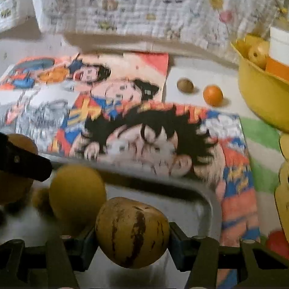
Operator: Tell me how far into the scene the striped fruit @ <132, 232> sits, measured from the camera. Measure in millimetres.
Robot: 115
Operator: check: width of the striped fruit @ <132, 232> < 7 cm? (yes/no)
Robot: Yes
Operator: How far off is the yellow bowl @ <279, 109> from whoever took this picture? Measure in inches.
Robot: 10.7
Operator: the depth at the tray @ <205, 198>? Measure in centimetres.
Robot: 22.6
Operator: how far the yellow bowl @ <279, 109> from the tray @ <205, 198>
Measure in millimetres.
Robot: 184
